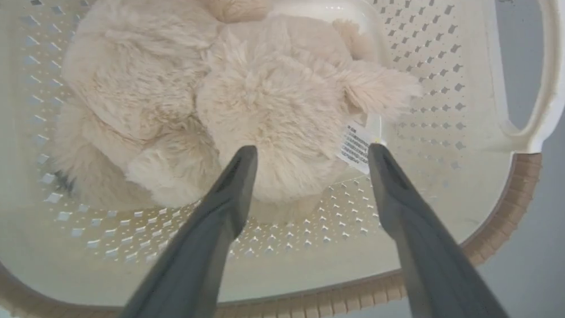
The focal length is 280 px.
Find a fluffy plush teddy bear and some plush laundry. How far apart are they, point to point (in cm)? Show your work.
Fluffy plush teddy bear: at (150, 62), depth ≈ 15.5 cm
Plush laundry: at (256, 91), depth ≈ 15.6 cm
Gap across the image ≈ 6.2 cm
Depth gap = 15.6 - 15.5 = 0.1 cm
Total distance = √(gap across the image² + depth gap²) = √(6.2² + 0.1²) = 6.2 cm
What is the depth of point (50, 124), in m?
0.180
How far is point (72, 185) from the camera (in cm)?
18.4
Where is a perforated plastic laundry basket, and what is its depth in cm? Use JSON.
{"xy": [439, 51], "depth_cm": 18.9}
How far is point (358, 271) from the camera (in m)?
0.144
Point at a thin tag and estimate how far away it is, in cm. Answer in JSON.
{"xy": [353, 146], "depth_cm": 18.0}
